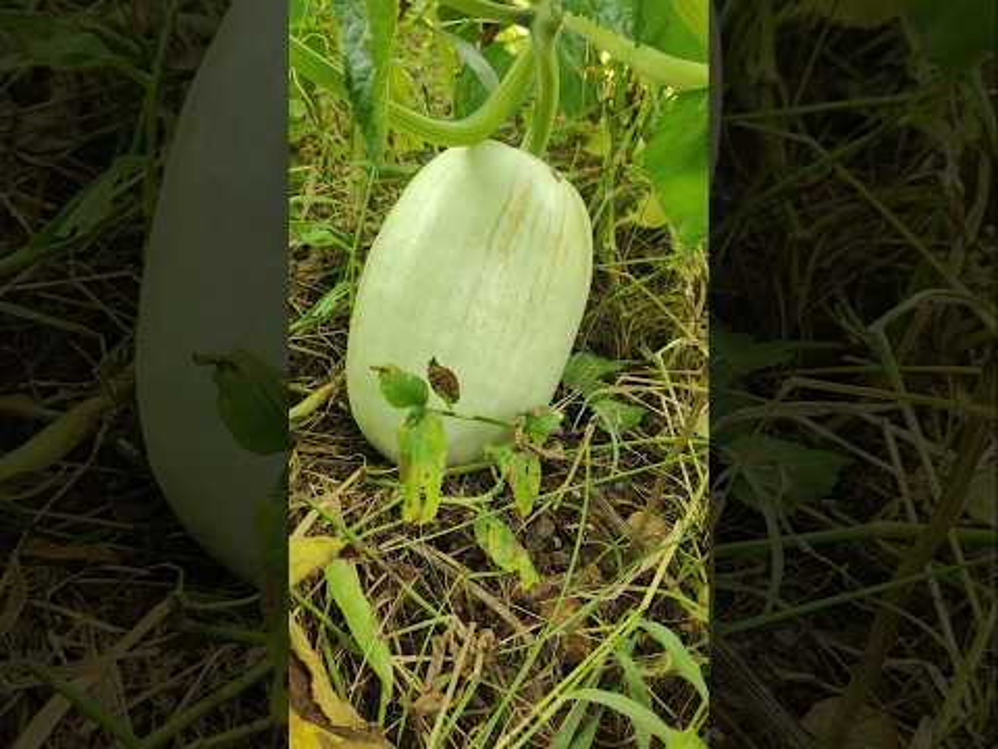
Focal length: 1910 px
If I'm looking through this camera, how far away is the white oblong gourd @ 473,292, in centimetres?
154 cm
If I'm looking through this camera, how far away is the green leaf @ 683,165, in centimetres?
157 cm
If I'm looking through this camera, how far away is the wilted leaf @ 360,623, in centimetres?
153 cm
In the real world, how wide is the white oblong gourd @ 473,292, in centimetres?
17 cm
